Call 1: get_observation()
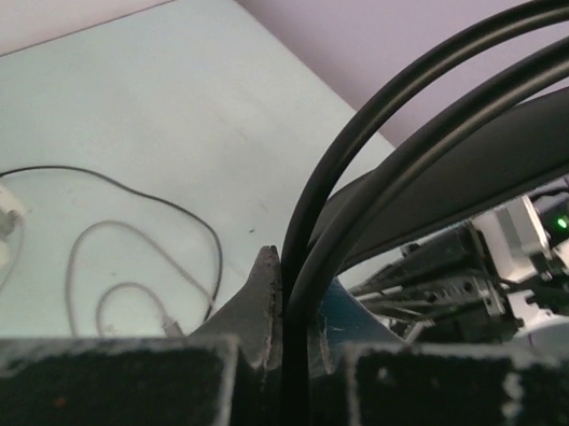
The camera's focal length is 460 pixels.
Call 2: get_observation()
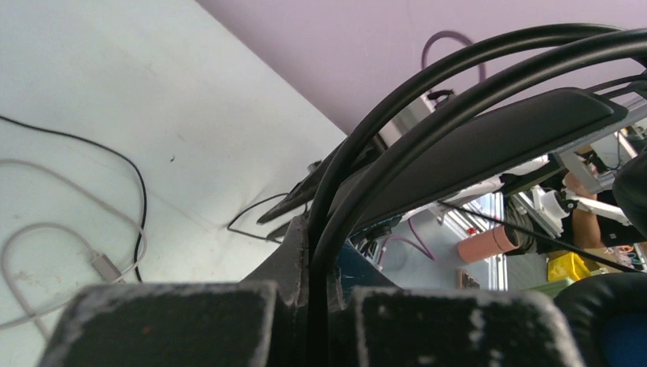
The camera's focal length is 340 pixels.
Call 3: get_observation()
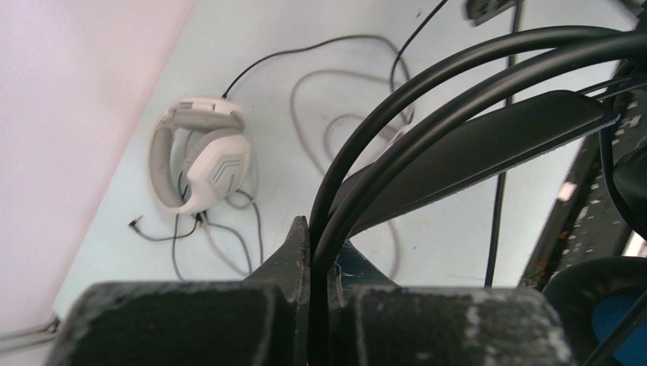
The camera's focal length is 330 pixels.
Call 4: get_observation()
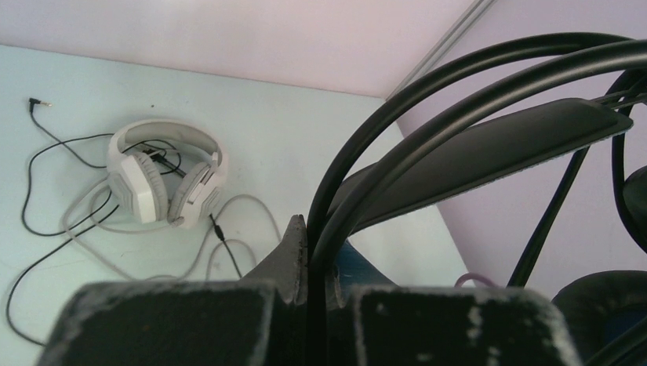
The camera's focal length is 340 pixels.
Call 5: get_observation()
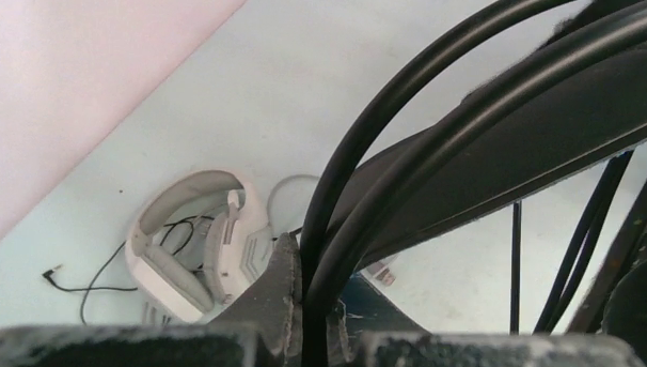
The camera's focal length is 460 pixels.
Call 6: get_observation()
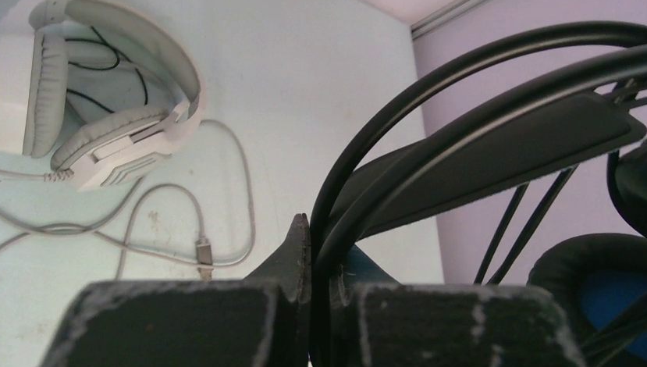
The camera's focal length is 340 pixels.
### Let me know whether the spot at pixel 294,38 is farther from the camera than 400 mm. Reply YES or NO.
YES

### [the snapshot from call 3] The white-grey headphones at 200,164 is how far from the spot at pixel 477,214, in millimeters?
369 mm

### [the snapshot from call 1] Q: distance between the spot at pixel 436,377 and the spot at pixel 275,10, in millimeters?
1032 mm

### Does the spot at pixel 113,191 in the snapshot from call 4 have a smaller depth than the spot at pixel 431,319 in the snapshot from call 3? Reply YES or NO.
NO

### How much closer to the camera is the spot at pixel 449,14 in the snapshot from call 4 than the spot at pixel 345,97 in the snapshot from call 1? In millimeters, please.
145 mm

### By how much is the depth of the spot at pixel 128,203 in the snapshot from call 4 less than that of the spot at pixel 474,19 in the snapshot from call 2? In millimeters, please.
156 mm

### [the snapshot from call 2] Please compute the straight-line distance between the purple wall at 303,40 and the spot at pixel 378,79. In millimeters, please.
196 mm

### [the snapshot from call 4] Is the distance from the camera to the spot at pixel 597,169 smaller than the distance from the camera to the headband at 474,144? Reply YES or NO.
NO

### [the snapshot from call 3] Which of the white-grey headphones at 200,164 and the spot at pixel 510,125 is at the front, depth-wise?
the spot at pixel 510,125

